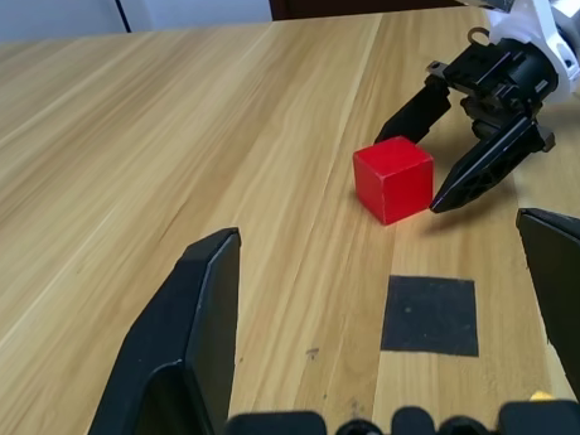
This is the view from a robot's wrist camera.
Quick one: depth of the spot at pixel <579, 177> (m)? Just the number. 0.339
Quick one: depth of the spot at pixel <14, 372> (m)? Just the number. 0.280
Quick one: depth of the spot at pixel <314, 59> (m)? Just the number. 0.591
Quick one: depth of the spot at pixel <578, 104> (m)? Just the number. 0.420
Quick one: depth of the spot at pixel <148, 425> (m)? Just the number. 0.072
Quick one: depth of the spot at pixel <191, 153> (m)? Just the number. 0.453
